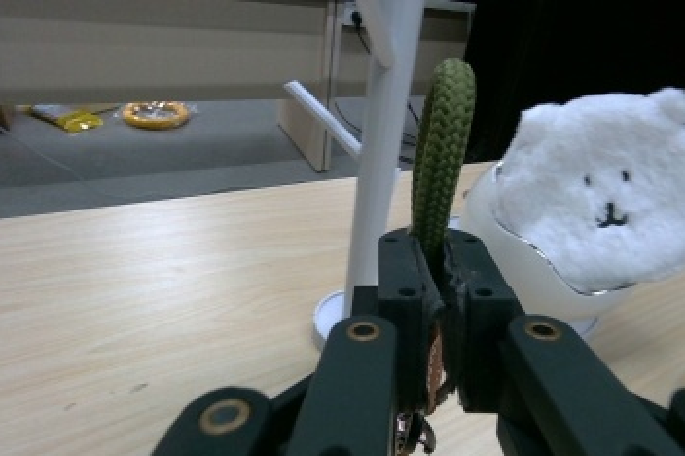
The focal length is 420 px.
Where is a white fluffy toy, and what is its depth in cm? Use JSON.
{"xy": [604, 199], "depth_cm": 27.8}
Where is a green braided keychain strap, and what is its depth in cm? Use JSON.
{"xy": [452, 94], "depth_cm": 8.9}
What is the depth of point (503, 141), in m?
1.476
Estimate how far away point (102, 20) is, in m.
1.171
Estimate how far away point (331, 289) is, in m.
0.333
